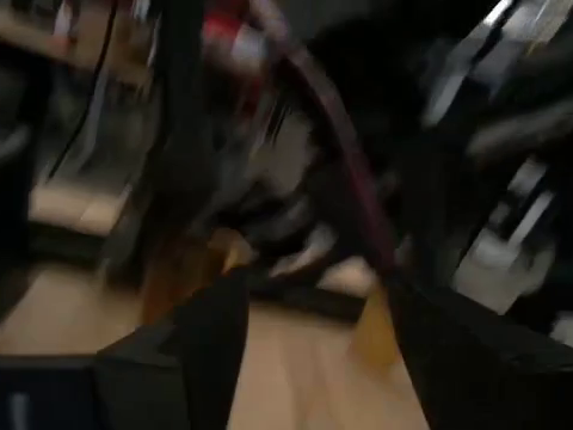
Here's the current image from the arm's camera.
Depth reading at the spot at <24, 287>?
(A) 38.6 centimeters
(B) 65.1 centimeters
A
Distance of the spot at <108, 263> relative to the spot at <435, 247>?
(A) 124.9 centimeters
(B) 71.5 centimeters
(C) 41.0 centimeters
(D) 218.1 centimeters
C
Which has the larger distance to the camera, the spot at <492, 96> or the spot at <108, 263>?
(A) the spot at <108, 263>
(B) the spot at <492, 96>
A
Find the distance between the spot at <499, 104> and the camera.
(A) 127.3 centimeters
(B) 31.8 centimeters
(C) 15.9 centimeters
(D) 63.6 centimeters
C
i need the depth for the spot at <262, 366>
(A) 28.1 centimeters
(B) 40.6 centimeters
B
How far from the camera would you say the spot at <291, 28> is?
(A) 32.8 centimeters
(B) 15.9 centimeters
B
